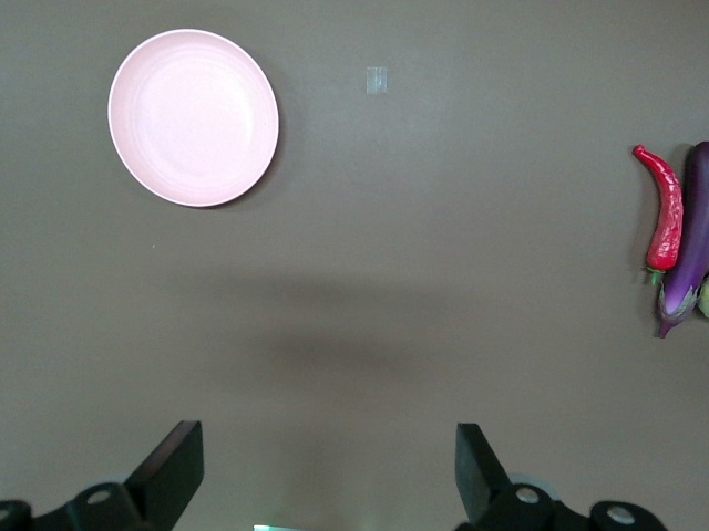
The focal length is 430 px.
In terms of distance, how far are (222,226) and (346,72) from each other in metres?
0.24

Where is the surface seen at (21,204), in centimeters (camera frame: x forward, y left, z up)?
(54.2, 42.9, 8.5)

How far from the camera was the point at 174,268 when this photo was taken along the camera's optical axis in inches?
21.99

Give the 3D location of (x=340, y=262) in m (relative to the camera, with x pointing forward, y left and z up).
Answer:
(0.557, 0.022, 0.010)

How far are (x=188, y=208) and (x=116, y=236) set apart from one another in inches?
4.04

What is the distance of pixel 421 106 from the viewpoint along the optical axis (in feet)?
1.71

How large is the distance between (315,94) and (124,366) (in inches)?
17.43

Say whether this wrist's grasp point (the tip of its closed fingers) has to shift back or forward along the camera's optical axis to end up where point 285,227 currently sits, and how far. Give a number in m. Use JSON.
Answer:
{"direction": "forward", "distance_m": 0.384}

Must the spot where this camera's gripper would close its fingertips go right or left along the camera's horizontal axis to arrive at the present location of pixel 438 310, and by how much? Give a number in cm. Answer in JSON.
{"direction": "right", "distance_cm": 11.6}

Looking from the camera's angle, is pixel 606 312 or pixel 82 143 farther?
pixel 606 312

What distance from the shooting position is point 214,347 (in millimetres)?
580

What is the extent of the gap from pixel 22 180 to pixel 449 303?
56.6 centimetres

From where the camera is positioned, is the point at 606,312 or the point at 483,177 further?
the point at 606,312

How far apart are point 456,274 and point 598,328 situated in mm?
209

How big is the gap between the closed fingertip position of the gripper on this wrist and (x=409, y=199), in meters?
0.41

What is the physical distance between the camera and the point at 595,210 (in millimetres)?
545

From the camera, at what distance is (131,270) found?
55.9 cm

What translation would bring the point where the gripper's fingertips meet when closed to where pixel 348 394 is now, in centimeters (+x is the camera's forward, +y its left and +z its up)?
(42.9, 0.3, -10.9)

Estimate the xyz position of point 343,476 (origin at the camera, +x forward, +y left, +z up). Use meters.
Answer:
(0.618, 0.020, -0.298)

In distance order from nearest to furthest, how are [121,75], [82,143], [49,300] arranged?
[121,75] → [82,143] → [49,300]

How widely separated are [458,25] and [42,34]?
491mm

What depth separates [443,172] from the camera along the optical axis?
53.5cm

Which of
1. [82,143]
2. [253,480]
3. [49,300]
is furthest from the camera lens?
[253,480]

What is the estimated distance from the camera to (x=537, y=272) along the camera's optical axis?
0.56 m

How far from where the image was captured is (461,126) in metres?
0.52

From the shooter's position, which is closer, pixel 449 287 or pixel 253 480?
pixel 449 287

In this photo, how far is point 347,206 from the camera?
1.783ft
